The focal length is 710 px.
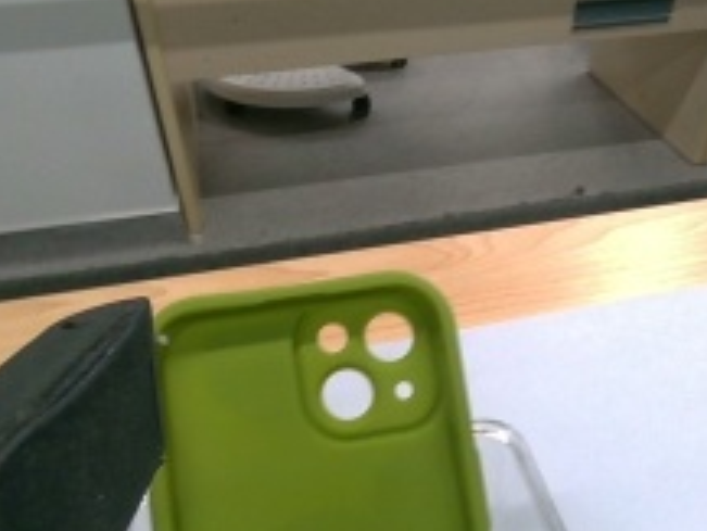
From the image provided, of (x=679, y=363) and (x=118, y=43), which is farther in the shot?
(x=118, y=43)

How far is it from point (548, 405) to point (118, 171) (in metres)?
1.204

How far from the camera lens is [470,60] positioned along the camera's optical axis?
211.9cm

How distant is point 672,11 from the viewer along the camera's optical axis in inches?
53.60

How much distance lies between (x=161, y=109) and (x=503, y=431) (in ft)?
3.768

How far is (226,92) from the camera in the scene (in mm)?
1788

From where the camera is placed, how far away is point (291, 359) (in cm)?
17.6

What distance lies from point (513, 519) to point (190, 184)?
123.5 cm

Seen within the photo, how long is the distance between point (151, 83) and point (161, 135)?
9.8 centimetres

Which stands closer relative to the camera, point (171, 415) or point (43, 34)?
point (171, 415)

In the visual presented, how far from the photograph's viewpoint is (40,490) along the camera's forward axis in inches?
2.58

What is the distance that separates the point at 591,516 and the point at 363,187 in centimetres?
137.0

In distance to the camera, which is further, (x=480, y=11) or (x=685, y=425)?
(x=480, y=11)

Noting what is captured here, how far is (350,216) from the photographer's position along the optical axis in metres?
1.492

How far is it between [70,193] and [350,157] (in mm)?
634

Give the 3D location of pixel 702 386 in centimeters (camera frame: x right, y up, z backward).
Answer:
(14.4, -5.0, -28.2)

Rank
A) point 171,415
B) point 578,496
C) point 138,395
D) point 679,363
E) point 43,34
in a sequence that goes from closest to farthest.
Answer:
point 138,395, point 171,415, point 578,496, point 679,363, point 43,34

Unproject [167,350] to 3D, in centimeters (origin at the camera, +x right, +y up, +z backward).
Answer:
(-4.5, -2.1, -17.3)

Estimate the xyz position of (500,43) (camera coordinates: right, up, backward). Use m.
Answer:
(0.284, 0.426, -1.351)

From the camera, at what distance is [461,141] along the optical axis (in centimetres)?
172.7

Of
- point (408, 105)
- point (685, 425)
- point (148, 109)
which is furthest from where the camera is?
point (408, 105)

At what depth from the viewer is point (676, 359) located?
11.61 inches

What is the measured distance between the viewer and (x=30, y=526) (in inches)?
2.52
